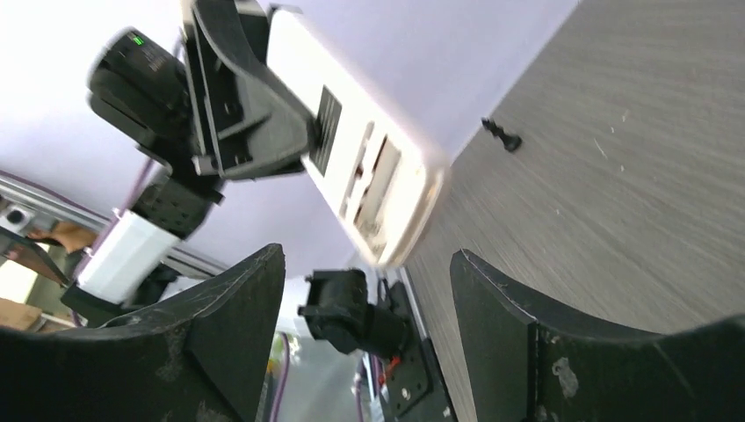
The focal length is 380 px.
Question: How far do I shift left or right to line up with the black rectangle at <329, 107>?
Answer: Roughly 15 mm to the left for the black rectangle at <329, 107>.

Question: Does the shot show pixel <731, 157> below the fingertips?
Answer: No.

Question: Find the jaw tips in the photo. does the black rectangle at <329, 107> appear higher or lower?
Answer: The black rectangle at <329, 107> is higher in the photo.

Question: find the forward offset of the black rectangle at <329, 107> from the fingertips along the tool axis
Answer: About 48 mm.

